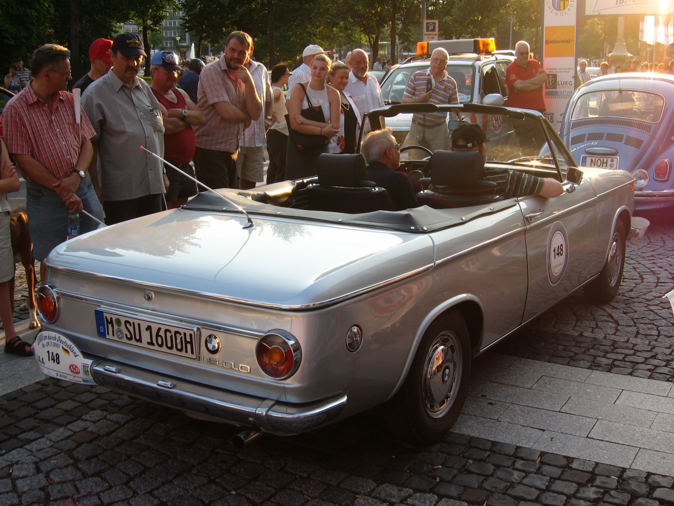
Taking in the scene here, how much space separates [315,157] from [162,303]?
14.8 feet

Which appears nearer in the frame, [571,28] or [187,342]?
[187,342]

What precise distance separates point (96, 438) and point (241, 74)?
145 inches

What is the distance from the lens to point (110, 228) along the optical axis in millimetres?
3817

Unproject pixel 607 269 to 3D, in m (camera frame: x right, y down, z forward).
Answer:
(2.14, 0.13, 5.62)

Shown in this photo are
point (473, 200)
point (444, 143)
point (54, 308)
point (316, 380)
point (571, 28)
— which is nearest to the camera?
point (316, 380)

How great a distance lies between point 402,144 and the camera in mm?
6035

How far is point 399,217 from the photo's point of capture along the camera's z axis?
140 inches

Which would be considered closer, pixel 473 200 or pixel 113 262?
pixel 113 262

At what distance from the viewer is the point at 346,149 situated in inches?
320

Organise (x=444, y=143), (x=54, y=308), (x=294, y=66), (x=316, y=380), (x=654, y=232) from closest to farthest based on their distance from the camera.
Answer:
1. (x=316, y=380)
2. (x=54, y=308)
3. (x=444, y=143)
4. (x=654, y=232)
5. (x=294, y=66)

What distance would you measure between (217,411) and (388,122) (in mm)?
8840

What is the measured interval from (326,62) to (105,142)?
279 centimetres

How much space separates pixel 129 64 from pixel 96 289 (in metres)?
2.52

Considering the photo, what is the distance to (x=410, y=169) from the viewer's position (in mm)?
5687

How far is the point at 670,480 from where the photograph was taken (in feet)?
10.6

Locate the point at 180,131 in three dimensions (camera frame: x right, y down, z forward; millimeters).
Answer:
(-1332, -1028, 6020)

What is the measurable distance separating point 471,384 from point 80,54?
55.0m

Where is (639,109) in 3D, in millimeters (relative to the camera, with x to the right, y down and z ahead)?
(3937, -1859, 9208)

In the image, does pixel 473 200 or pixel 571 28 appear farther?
pixel 571 28

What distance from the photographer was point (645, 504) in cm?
305

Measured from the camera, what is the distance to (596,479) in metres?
3.25

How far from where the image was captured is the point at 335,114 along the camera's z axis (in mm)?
7316
